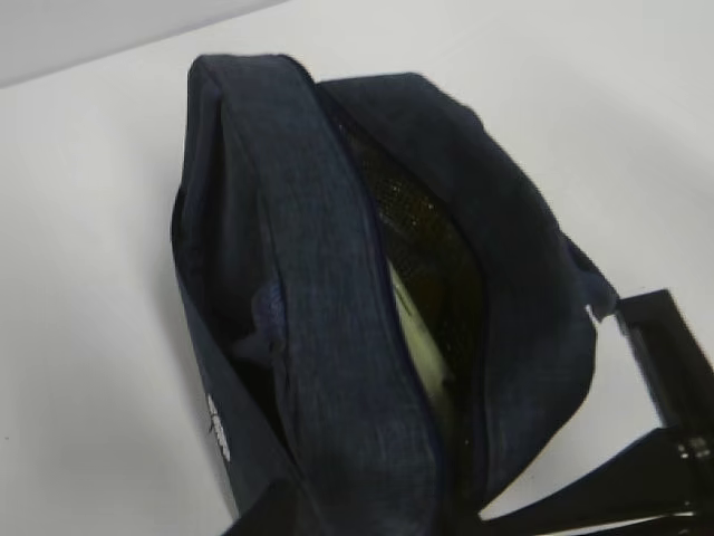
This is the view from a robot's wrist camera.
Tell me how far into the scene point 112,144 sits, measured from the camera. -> I'd estimate 16.6in.
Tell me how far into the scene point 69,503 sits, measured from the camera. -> I'd estimate 12.6in.
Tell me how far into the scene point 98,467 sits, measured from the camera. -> I'd estimate 13.0in.
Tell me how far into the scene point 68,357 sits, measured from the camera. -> I'd estimate 13.9in.
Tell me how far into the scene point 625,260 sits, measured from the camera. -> I'd estimate 16.3in.
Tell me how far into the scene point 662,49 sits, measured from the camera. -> I'd estimate 20.2in.
